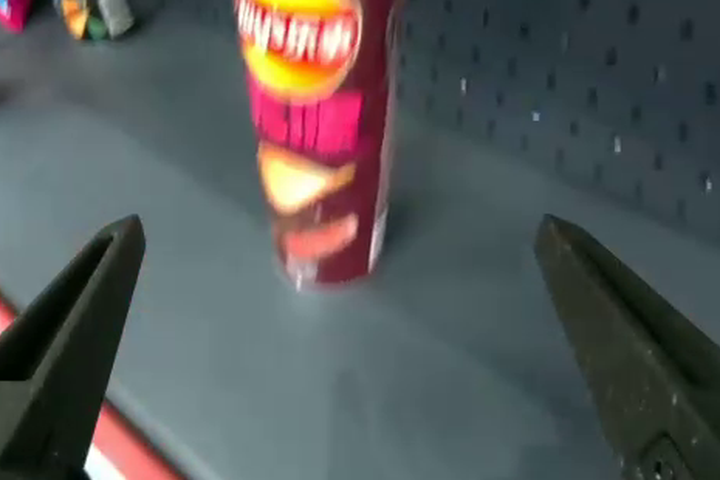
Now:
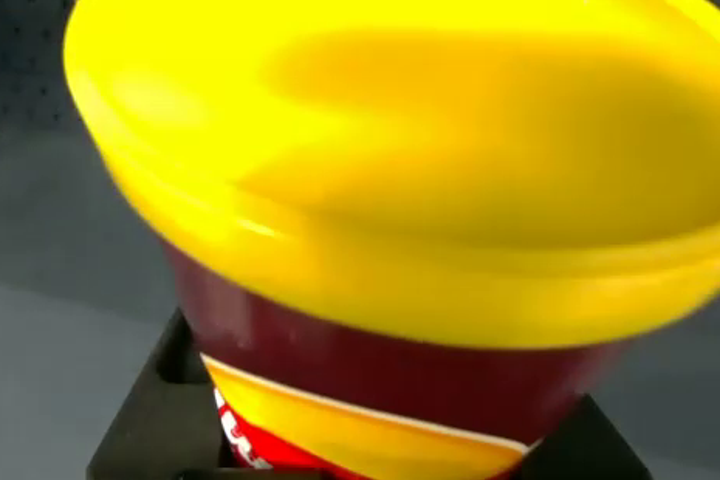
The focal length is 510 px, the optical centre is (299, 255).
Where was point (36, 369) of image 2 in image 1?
[127, 205]
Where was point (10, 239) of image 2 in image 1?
[147, 104]
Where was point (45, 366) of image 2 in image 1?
[134, 205]
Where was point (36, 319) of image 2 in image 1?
[141, 169]
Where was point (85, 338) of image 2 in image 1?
[171, 193]
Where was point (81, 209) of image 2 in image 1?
[208, 94]
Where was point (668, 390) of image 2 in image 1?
hidden
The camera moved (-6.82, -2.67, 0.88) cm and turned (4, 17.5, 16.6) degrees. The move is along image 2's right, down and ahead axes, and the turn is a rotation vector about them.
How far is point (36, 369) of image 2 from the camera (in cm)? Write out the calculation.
In image 1: (127, 205)
Lens distortion: small
With the camera's turn undone = (127, 205) rotated by (-4, -17.5, -16.6) degrees = (-74, 320)
Parallax in x = -74 - 36 = -110 px
Pixels from centre = -74 - 299 = -373 px
Depth = (focal length * move right - pixels from centre * move ahead) / parallax = (510 * (-6.82) - (-373) * 0.88) / (-110) = (-3478.2 - (-328.24)) / (-110) = -3149.96 / (-110) = 28.6 cm
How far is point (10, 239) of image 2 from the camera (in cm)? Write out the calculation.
In image 1: (147, 104)
Lens distortion: small
With the camera's turn undone = (147, 104) rotated by (-4, -17.5, -16.6) degrees = (-80, 201)
Parallax in x = -80 - 10 = -90 px
Pixels from centre = -80 - 299 = -379 px
Depth = (focal length * move right - pixels from centre * move ahead) / parallax = (510 * (-6.82) - (-379) * 0.88) / (-90) = (-3478.2 - (-333.52)) / (-90) = -3144.68 / (-90) = 34.9 cm
